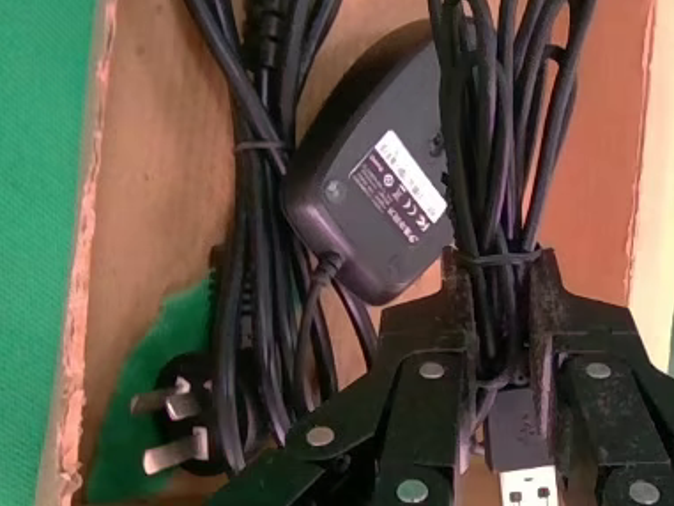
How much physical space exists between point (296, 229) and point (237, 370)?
0.05 meters

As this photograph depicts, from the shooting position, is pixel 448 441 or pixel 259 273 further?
pixel 259 273

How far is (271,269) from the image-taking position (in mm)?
237

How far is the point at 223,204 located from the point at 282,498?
165 millimetres

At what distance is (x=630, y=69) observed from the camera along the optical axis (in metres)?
0.27

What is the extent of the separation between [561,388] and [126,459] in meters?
0.16

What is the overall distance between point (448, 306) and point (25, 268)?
0.452 ft

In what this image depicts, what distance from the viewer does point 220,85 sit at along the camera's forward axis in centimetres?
24.7

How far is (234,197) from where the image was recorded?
25.1 centimetres

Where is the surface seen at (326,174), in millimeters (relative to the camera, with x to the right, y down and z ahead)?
(-2, -23, 228)

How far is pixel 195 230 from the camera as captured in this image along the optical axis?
0.25 meters

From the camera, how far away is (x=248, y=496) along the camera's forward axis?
0.09m

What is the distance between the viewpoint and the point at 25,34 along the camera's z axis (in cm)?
22.4

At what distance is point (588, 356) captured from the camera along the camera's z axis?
0.11 meters

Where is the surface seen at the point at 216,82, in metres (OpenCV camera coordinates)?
(-0.036, -0.053, 0.247)

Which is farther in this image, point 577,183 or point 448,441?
point 577,183

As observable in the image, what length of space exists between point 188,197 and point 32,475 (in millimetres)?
90

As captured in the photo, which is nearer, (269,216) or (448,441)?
(448,441)

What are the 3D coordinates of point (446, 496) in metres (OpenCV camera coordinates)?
(0.013, 0.028, 0.089)

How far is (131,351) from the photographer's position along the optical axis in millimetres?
238

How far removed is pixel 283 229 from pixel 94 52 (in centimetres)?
7.0
